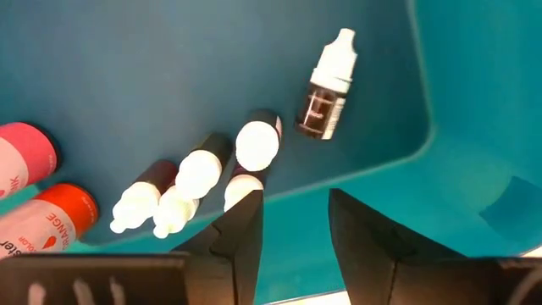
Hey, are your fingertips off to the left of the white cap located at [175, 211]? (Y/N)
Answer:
N.
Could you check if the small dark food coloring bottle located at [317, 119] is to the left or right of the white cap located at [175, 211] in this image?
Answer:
Right.
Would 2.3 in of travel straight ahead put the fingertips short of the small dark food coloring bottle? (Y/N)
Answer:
N.
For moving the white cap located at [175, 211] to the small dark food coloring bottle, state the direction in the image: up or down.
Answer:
Up.
